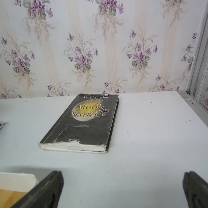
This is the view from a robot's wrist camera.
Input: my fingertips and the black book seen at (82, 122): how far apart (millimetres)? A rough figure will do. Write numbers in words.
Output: two hundred fifty-eight millimetres
